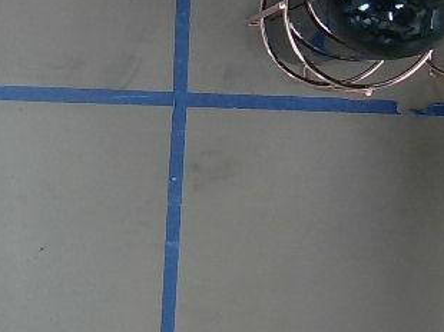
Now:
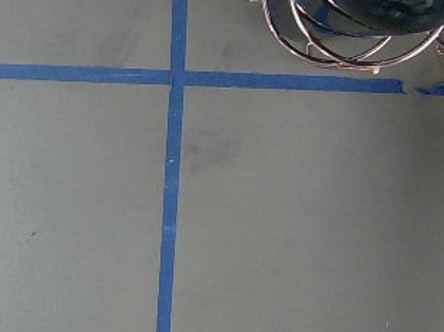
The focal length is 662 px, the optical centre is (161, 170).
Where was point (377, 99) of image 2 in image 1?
[372, 119]
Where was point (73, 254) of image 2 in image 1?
[79, 269]
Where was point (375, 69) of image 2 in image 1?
[369, 91]
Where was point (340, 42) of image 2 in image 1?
[334, 66]
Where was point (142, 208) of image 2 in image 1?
[146, 224]
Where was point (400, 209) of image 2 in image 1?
[396, 226]
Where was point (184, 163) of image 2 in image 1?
[186, 181]
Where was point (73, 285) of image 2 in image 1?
[79, 299]
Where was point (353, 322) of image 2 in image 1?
out of view
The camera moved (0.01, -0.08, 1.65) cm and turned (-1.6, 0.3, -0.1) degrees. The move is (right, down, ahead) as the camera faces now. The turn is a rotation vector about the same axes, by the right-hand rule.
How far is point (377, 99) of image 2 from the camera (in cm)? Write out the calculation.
In image 1: (372, 119)
Lens distortion: small
Without the rotation = (372, 119) rotated by (1.6, -0.3, 0.1) degrees = (369, 101)
Disparity in x = 369 - 377 = -8 px, too small to triangulate
Estimated depth ≈ 45.0 cm
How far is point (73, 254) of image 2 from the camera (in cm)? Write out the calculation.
In image 1: (79, 269)
Lens distortion: small
Without the rotation = (79, 269) rotated by (1.6, -0.3, 0.1) degrees = (76, 250)
Disparity in y = 250 - 254 = -4 px, too small to triangulate
Estimated depth ≈ 45.9 cm
